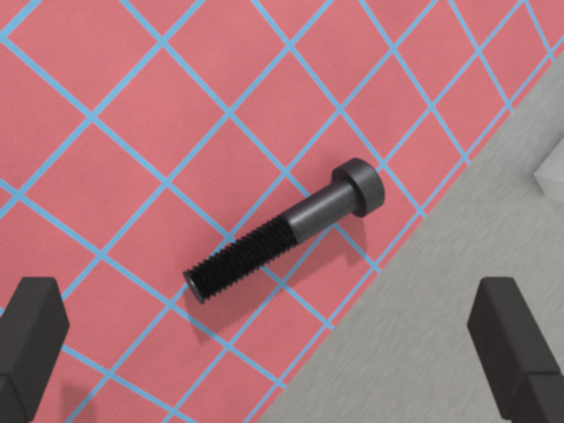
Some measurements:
The nearer to the camera, of the spot at pixel 456,204 and the spot at pixel 457,65, is the spot at pixel 457,65.
From the lens, the bolt @ 290,228 is about 6.7 inches away.
distance from the spot at pixel 119,123 to the bolt @ 290,228 is roughly 2.3 inches
The spot at pixel 67,111 is at a depth of 5.6 inches.
The actual distance between the spot at pixel 340,93 and the spot at pixel 457,65 is close to 2.0 inches.
A straight line from the spot at pixel 233,28 to the spot at pixel 67,111 would be 2.0 inches long.
The spot at pixel 233,28 is at a depth of 6.2 inches.
Of the spot at pixel 119,123 and the spot at pixel 340,93, the shallower in depth is the spot at pixel 119,123.
